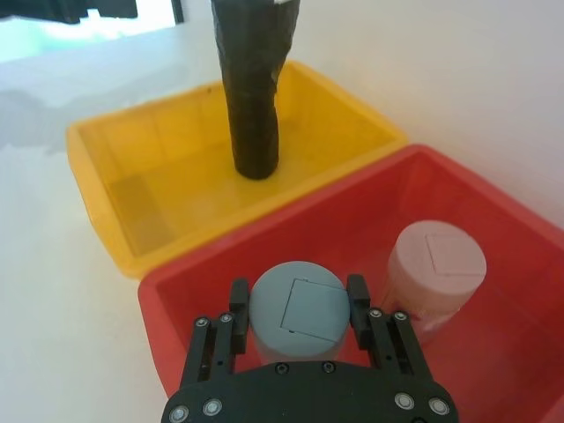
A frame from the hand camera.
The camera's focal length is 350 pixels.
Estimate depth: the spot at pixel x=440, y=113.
325 millimeters.
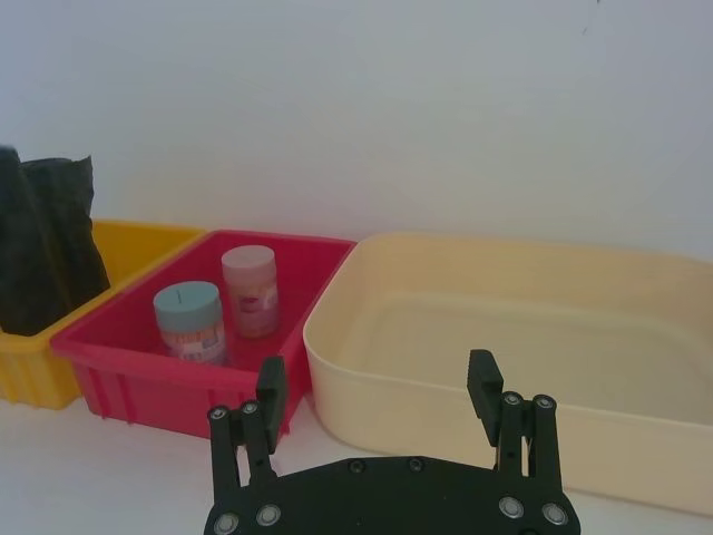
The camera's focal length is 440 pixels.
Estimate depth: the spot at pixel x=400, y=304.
494 millimeters.
